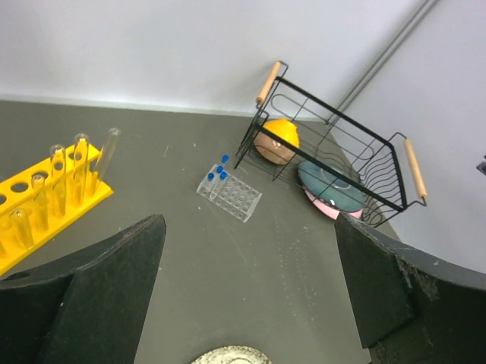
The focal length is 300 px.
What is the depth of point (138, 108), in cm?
75.1
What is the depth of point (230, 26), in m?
0.702
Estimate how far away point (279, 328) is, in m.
0.563
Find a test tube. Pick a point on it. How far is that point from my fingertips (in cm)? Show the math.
Where the fingertips would meet: pixel (248, 220), depth ≈ 14.9 cm
Test tube: pixel (58, 151), depth ≈ 48.6 cm
Ahead = object depth - fingertip depth = 48.6 - 14.9 = 33.7 cm
Right of the fingertips ≈ -31.3 cm
Down from the fingertips ≈ -7.1 cm
Straight-line distance = √(ahead² + right² + down²) = √(33.7² + (-31.3)² + (-7.1)²) = 46.5 cm
